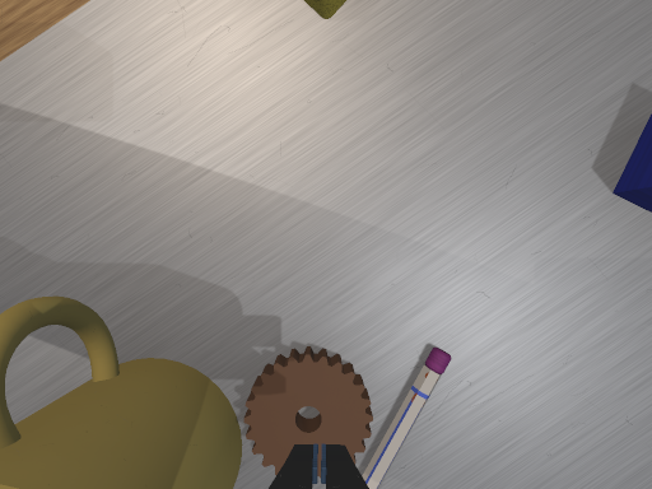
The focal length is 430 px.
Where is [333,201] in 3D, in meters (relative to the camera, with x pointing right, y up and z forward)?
(0.003, 0.020, 0.199)

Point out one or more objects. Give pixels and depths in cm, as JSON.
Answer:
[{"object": "gear", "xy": [299, 391], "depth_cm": 18.5}, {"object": "pencil", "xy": [406, 417], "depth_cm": 19.2}, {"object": "mug", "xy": [115, 417], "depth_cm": 13.7}]

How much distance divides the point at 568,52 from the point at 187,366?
228 millimetres

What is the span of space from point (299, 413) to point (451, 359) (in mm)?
75

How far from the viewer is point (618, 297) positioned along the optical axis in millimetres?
201

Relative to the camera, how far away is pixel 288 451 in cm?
18.5

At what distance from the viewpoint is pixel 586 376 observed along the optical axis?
201 millimetres

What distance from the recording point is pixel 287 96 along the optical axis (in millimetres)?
199

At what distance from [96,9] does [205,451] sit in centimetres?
19.7

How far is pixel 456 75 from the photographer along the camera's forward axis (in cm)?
19.9

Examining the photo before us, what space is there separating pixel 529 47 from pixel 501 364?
14.8 cm

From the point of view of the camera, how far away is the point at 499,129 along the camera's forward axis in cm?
20.0

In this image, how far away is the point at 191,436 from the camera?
0.15 metres

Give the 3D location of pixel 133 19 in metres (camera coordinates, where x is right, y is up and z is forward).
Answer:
(-0.089, 0.103, 0.198)

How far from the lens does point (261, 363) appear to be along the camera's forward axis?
0.20 metres
